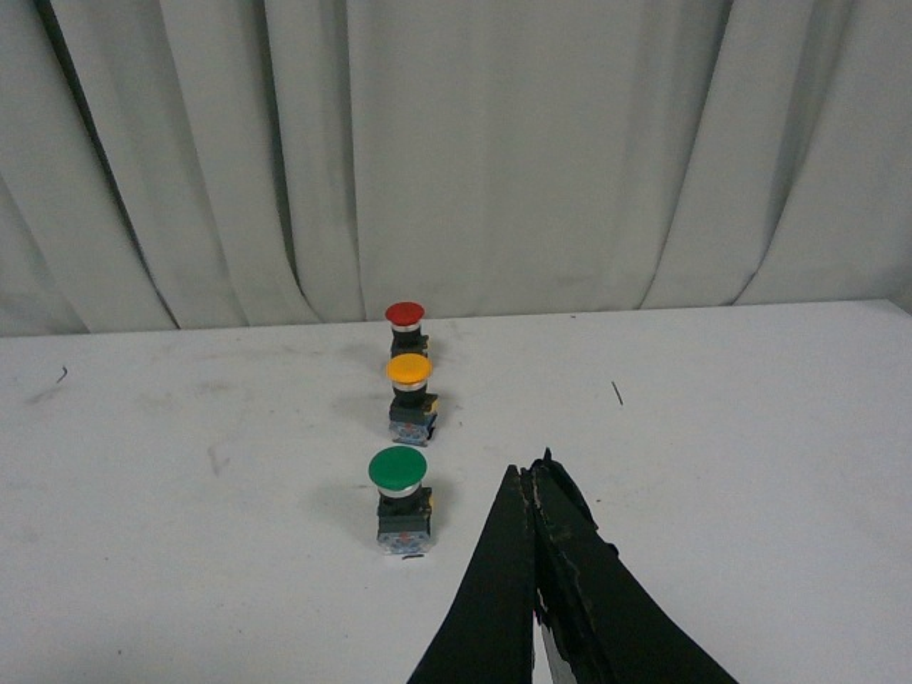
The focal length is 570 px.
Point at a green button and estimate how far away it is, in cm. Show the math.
Position in the image: (396, 469)
Opposite edges: (369, 468), (426, 468)
Size in the image = 426 - 369 = 57 px
True size ~ 3.7 cm
Distance from the camera = focal length * true size / size in the image = 570 * 3.7 / 57 = 37.0 cm
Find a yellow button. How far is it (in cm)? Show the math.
Position in the image: (406, 369)
Opposite edges: (386, 369), (431, 369)
Size in the image = 431 - 386 = 45 px
True size ~ 3.6 cm
Distance from the camera = focal length * true size / size in the image = 570 * 3.6 / 45 = 45.6 cm
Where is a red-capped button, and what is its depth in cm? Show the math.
Position in the image: (403, 312)
Opposite edges: (385, 314), (423, 314)
Size in the image = 423 - 385 = 38 px
True size ~ 3.7 cm
Distance from the camera = focal length * true size / size in the image = 570 * 3.7 / 38 = 55.5 cm
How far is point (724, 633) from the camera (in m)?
0.35
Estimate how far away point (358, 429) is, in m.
0.52
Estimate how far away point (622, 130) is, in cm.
54.4
